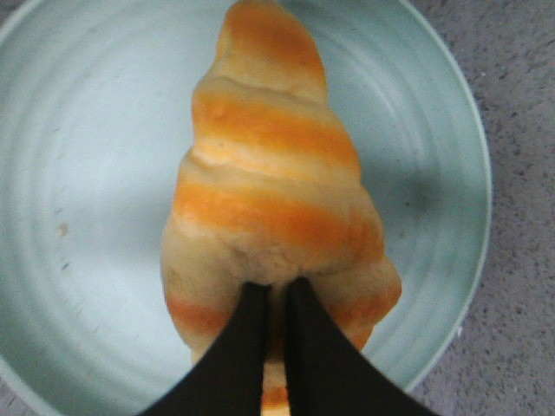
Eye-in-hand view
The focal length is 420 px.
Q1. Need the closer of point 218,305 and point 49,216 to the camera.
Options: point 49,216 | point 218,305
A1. point 218,305

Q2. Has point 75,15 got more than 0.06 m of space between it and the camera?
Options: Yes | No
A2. Yes

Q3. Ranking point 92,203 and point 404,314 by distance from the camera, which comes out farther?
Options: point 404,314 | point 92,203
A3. point 404,314

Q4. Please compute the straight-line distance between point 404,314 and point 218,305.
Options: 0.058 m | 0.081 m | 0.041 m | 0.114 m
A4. 0.114 m

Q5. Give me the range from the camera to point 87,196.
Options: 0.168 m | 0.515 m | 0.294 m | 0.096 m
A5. 0.168 m

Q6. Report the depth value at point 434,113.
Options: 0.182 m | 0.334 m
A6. 0.182 m

